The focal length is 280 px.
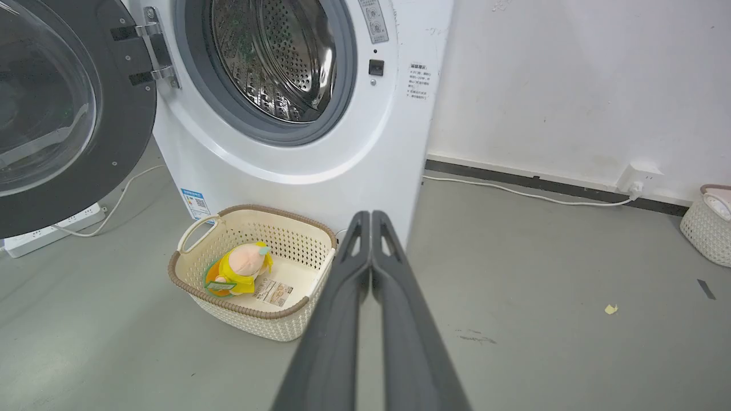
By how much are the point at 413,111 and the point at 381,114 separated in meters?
0.059

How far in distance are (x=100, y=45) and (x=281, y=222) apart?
0.440 meters

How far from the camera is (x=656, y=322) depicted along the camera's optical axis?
61.8 centimetres

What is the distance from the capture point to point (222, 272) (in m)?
0.557

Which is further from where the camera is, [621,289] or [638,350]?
[621,289]

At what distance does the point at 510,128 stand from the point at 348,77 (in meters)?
0.692

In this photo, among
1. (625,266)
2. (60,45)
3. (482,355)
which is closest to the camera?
(60,45)

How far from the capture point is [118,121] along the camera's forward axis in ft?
1.588

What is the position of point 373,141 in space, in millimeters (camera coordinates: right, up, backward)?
(16, 105, -484)

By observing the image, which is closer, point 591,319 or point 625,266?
point 591,319

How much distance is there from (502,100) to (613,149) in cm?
39.0

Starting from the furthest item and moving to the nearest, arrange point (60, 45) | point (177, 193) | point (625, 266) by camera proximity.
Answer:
point (177, 193) > point (625, 266) > point (60, 45)

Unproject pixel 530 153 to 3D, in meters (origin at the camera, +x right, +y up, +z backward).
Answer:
(0.566, 0.163, -0.945)

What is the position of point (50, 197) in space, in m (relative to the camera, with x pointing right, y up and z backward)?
(-0.530, 0.006, -0.448)

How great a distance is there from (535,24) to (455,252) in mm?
655

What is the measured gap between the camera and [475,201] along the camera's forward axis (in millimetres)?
957

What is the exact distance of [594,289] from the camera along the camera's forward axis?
2.273ft

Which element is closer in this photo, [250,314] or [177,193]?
[250,314]

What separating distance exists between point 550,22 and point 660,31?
268 mm

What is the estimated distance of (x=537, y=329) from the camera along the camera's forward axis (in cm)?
61.0

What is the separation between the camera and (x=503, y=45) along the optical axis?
2.585 ft

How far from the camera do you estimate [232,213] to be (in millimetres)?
649

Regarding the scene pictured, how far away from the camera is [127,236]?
0.786 m
